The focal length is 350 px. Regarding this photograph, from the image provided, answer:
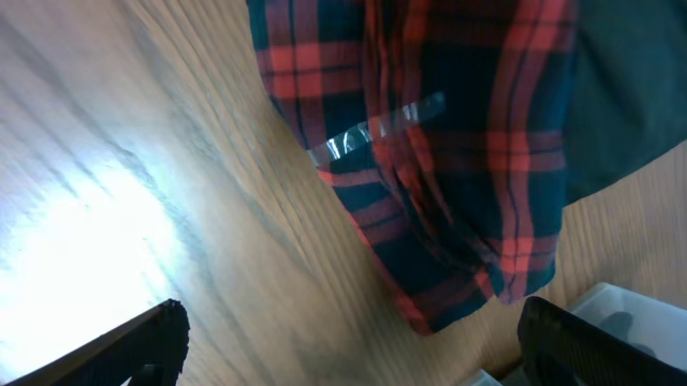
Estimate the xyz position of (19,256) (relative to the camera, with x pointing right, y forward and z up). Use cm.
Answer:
(-19.1, 20.2, -3.7)

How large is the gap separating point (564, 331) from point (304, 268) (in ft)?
0.656

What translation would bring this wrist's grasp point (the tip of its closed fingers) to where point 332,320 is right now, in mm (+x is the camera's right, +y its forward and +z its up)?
(-10, 181, -67)

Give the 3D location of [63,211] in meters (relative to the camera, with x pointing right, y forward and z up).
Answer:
(-0.167, 0.204, -0.011)

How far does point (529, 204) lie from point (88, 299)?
0.300 metres

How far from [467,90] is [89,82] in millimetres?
220

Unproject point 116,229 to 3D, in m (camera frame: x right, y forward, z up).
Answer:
(-0.142, 0.214, -0.023)

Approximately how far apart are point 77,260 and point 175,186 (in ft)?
0.241

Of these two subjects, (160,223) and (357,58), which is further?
(160,223)

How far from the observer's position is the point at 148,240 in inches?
8.71

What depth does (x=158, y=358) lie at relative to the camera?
8.3 centimetres

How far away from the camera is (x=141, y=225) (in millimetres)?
218

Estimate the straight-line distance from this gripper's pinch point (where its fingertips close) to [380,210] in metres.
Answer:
0.139

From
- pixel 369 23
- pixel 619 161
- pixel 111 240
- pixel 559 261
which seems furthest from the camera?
pixel 559 261

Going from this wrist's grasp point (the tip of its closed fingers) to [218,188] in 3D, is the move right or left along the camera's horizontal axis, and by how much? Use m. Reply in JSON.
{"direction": "left", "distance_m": 0.082}

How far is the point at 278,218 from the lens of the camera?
0.800ft

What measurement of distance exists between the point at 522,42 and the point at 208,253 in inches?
9.30

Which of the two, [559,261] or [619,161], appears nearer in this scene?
[619,161]

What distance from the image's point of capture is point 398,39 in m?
0.195

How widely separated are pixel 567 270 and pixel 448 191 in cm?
21.6

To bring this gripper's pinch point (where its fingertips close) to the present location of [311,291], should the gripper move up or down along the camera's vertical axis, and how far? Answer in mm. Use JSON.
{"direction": "down", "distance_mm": 41}

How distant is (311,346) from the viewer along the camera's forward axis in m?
0.276

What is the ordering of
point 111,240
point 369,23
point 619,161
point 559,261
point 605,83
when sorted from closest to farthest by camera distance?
point 369,23 → point 111,240 → point 605,83 → point 619,161 → point 559,261

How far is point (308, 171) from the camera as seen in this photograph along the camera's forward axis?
9.56 inches

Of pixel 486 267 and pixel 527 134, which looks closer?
pixel 527 134

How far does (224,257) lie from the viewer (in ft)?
0.783

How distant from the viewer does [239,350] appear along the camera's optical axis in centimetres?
25.7
